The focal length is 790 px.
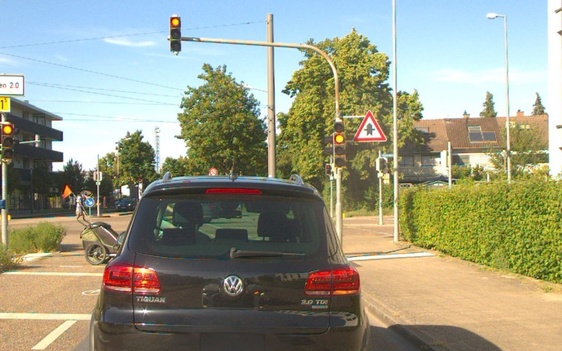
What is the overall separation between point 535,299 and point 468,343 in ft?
11.4

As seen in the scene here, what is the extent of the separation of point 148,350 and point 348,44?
48.4 metres

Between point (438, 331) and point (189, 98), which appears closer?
point (438, 331)

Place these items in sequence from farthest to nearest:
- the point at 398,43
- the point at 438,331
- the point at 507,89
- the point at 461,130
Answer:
the point at 461,130, the point at 507,89, the point at 398,43, the point at 438,331

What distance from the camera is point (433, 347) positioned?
26.0 ft

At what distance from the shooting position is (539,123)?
248 feet

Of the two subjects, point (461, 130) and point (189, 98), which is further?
point (461, 130)

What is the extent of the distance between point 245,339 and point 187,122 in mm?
65937

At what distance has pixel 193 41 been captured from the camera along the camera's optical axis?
64.3 ft

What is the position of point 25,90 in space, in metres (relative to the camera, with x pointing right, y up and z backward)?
(-6.29, 1.99, -19.18)

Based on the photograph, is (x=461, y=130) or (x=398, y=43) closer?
(x=398, y=43)

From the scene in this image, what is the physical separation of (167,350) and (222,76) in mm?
65074

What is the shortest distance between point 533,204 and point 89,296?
7.45m

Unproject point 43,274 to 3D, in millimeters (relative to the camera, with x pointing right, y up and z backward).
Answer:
(-4632, -1843, -15143)

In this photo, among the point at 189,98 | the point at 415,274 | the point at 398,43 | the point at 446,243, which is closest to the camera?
the point at 415,274

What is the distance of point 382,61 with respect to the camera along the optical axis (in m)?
49.9

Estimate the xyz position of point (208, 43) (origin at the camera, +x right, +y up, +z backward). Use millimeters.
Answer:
(-1807, 3144, -19702)

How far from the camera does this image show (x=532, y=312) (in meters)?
9.64

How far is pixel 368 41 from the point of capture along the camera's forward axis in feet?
173

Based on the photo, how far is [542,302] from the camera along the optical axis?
34.7 feet

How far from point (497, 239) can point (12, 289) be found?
8771 mm

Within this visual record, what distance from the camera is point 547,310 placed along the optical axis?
9.93m

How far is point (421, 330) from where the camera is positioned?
28.8 ft
